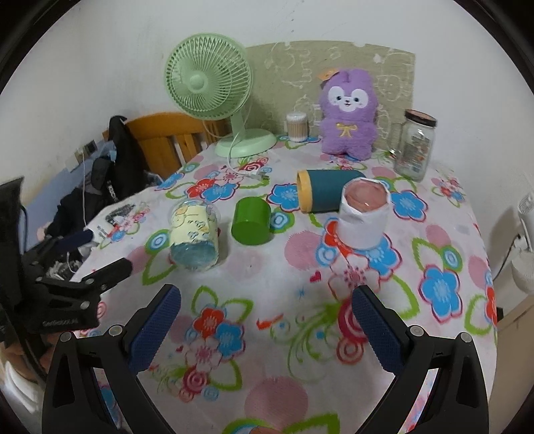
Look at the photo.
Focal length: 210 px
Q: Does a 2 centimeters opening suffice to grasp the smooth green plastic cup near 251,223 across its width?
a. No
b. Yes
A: a
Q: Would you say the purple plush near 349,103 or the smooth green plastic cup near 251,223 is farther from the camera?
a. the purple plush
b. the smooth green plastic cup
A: a
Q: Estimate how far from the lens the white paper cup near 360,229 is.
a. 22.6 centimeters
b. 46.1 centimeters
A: a
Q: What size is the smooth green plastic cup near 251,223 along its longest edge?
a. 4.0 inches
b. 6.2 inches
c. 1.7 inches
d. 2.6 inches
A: d
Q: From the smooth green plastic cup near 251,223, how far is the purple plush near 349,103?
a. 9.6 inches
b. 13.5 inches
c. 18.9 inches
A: b
